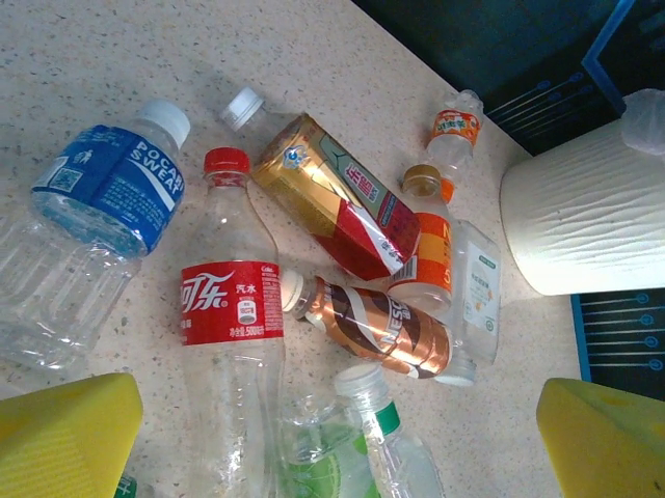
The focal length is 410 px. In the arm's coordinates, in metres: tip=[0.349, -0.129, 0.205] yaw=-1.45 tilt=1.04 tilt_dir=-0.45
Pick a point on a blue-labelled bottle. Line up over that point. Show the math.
Blue-labelled bottle: pixel (107, 197)
Spot straight below the gripper: (113, 389)
Error right in the image ≈ -0.033 m
Error up in the image ≈ 0.087 m
Image right, in the arm's axes = (cos(yaw), sin(yaw)) = (cos(-1.45), sin(-1.45)) = (0.121, -0.993)
Image up, in the arm's axes = (-sin(yaw), cos(yaw)) = (0.993, 0.121)
Move = error right * image right + error up * image up = -0.033 * (0.121, -0.993) + 0.087 * (0.993, 0.121) = (0.082, 0.043) m
Goal = tip + move = (0.349, -0.129) + (0.082, 0.043) = (0.431, -0.086) m
Length of the move = sqrt(0.082^2 + 0.043^2) = 0.093 m
Lined up before moving (within 0.02 m)? 0.093 >= 0.02, so no
